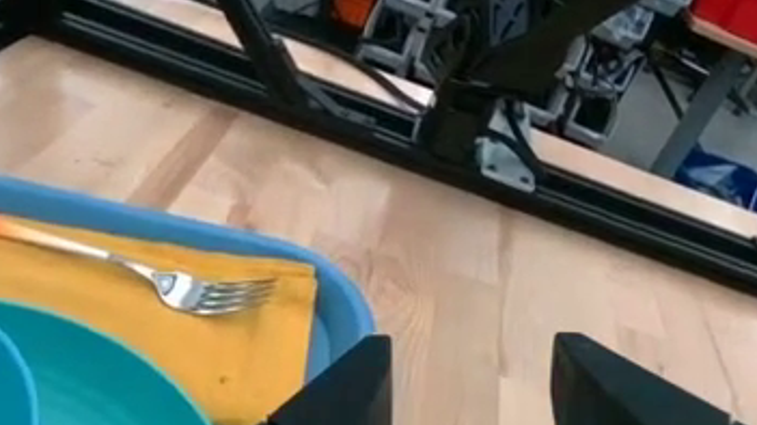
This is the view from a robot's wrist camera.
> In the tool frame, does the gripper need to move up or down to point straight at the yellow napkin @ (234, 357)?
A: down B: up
A: down
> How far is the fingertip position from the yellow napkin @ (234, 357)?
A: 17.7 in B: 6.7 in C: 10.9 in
C: 10.9 in
